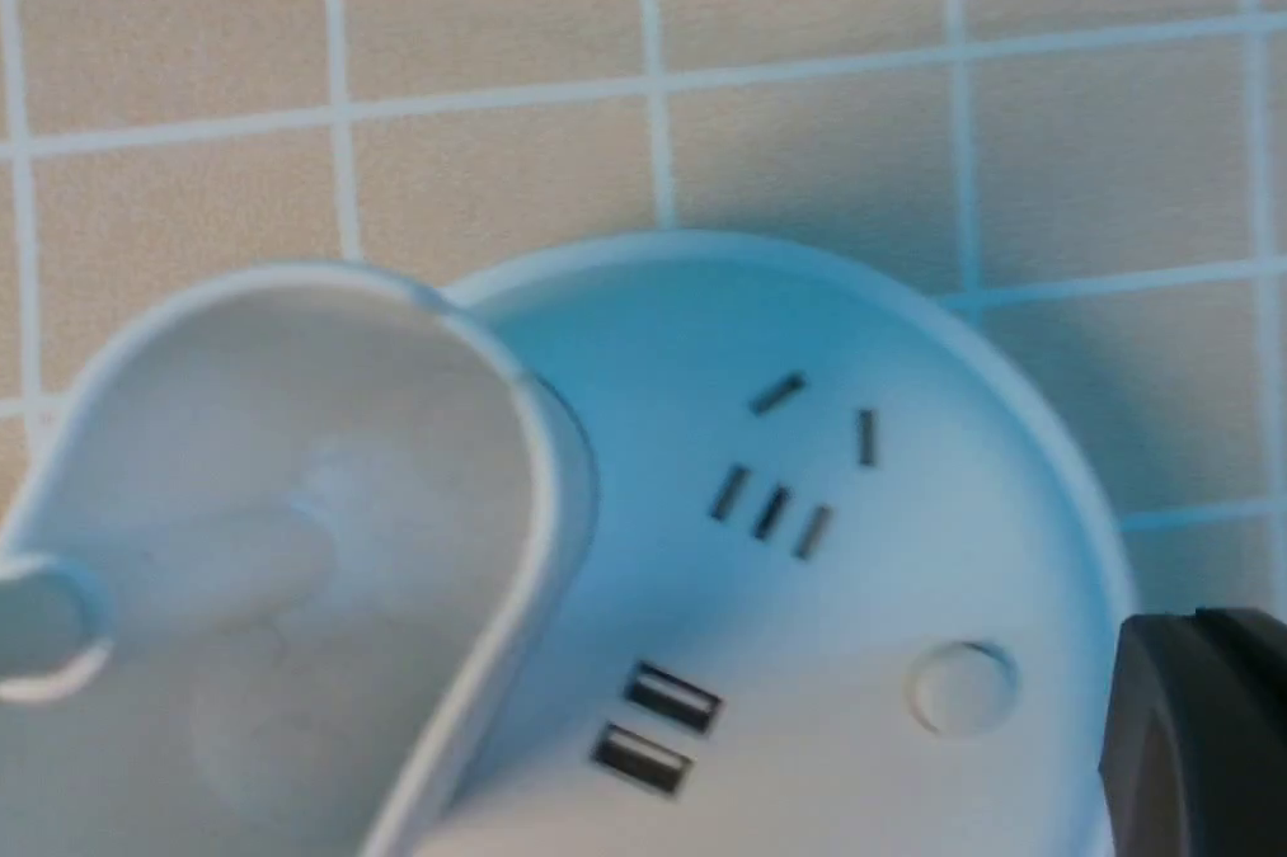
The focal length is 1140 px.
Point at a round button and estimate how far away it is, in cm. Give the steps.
Position in the image: (961, 690)
Endpoints: (907, 690), (1017, 690)
Size in the image = 1017 − 907 = 110 px
Actual size ≈ 1.5 cm
Distance from the camera = focal length × actual size ÷ size in the image = 1140 × 1.5 ÷ 110 = 15.5 cm
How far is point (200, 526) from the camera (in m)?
0.11
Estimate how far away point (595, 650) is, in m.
0.15
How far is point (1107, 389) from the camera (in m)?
0.18
